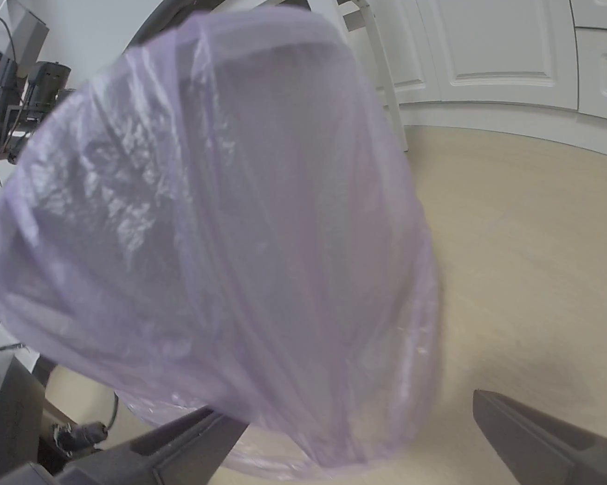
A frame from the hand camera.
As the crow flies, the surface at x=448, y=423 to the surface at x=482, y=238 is two hundred thirty-two millimetres.
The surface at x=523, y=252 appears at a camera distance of two hundred nine millimetres.
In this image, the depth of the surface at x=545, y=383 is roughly one hundred six millimetres.
